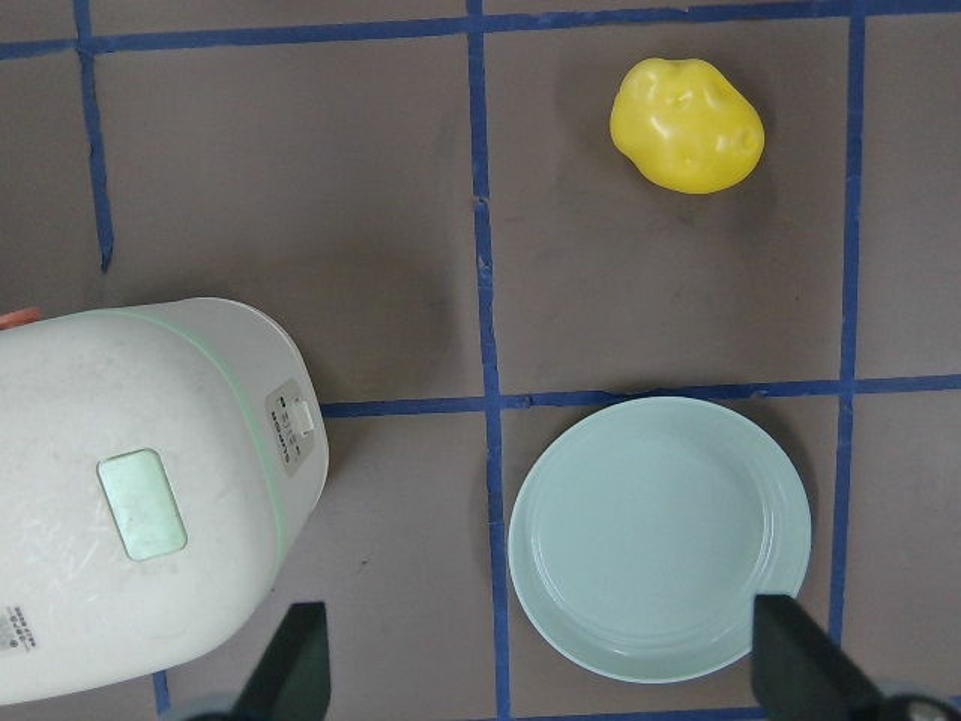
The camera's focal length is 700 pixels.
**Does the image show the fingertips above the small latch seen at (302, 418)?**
no

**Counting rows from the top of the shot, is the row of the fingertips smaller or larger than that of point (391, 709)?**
smaller

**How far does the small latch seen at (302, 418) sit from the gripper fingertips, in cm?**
26.0

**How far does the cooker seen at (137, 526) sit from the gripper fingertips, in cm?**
20.0

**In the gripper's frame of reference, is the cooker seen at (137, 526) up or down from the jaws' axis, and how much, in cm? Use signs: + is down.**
2.5

